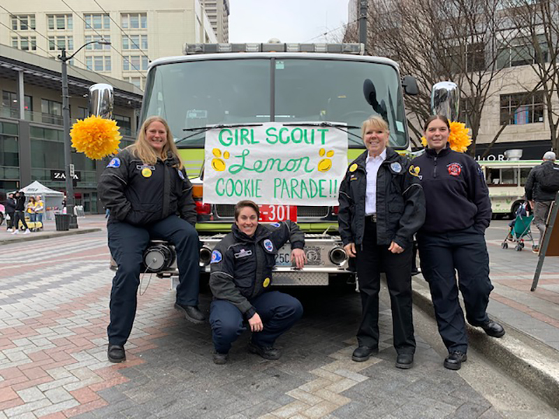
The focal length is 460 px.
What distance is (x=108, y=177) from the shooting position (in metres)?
3.71

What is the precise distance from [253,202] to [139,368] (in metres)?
1.66

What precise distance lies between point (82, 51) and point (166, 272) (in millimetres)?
72672

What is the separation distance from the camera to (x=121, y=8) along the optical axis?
64.9m

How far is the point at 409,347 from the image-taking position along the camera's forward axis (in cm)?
372

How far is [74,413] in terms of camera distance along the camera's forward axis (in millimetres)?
2934

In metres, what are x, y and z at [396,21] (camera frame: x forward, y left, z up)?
(18.25, -4.69, 7.55)

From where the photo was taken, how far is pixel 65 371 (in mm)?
3627

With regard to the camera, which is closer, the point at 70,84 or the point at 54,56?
the point at 70,84

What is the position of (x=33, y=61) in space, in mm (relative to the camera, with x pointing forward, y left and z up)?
(37125, 20028, 12051)

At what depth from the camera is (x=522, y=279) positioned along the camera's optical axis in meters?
6.58

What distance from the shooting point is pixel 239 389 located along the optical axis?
3.29m

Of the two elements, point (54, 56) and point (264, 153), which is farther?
point (54, 56)

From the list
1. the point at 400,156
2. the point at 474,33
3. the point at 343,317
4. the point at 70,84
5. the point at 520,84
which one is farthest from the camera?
the point at 70,84

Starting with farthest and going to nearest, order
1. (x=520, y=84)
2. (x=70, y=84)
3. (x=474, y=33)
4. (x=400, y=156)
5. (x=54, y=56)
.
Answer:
(x=54, y=56)
(x=70, y=84)
(x=520, y=84)
(x=474, y=33)
(x=400, y=156)

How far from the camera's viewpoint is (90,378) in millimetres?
3469

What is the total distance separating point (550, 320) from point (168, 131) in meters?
4.04

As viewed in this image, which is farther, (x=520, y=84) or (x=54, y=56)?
(x=54, y=56)

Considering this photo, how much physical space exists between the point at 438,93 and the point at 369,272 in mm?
2284

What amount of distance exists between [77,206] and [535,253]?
34775 millimetres

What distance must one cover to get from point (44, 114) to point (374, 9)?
3083 centimetres

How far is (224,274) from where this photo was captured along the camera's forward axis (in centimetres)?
365

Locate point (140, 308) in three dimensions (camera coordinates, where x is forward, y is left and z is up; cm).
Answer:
(568, 173, -123)
